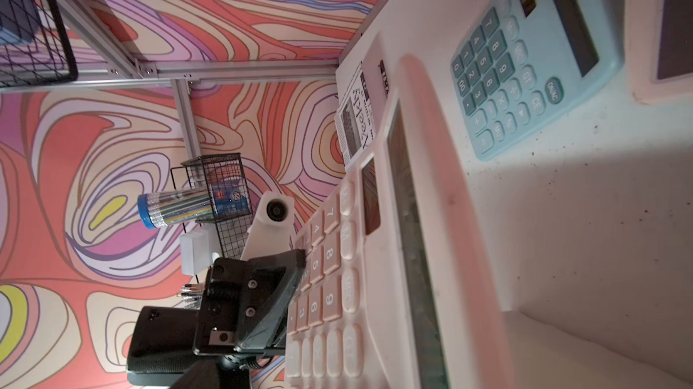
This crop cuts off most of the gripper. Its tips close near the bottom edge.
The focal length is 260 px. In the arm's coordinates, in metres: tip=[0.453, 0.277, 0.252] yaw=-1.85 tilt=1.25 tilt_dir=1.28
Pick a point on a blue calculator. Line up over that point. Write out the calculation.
Blue calculator: pixel (539, 55)
Spot straight below the gripper: (372, 367)
Offset right in the image ≈ -0.115 m (measured in the arm's xy plane; from this camera angle, the point appears right of the landing spot)
Offset up in the image ≈ 0.115 m
Image right, in the arm's axes = (cos(yaw), sin(yaw)) = (cos(-1.85), sin(-1.85)) = (-0.276, -0.961)
Image up, in the arm's axes = (-sin(yaw), cos(yaw)) = (0.961, -0.276)
Move = offset right × image right + offset up × image up = -0.115 × (-0.276, -0.961) + 0.115 × (0.961, -0.276) = (0.142, 0.079) m
Target = tip + move = (0.453, 0.277) + (0.142, 0.079) = (0.595, 0.356) m
Distance to move = √(0.142² + 0.079²) = 0.162 m
Already lined up (within 0.02 m)? 0.162 ≥ 0.02, so no
